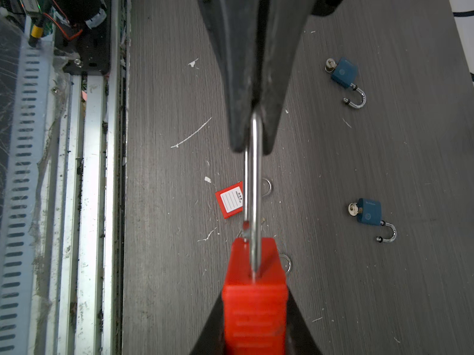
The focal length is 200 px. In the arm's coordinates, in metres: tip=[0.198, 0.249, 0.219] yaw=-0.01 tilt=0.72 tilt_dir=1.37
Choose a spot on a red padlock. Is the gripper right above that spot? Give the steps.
Red padlock: pixel (254, 319)
Where the gripper would land: (252, 292)
Offset right in the picture ≈ -0.005 m
Offset up in the picture ≈ 0.001 m
Picture right, in the arm's axes = (cos(yaw), sin(yaw)) = (cos(-0.01), sin(-0.01)) = (1.000, -0.010)
Picture up, in the arm's axes = (-sin(yaw), cos(yaw)) = (0.010, 1.000)
Move = offset right × picture right + offset up × picture up = -0.005 × (1.000, -0.010) + 0.001 × (0.010, 1.000) = (-0.005, 0.001) m
Target = tip + move = (0.198, 0.249) + (-0.005, 0.001) = (0.193, 0.250) m
Length of the move = √((-0.005)² + 0.001²) = 0.005 m
Lined up (within 0.02 m)? 0.005 < 0.02, so yes
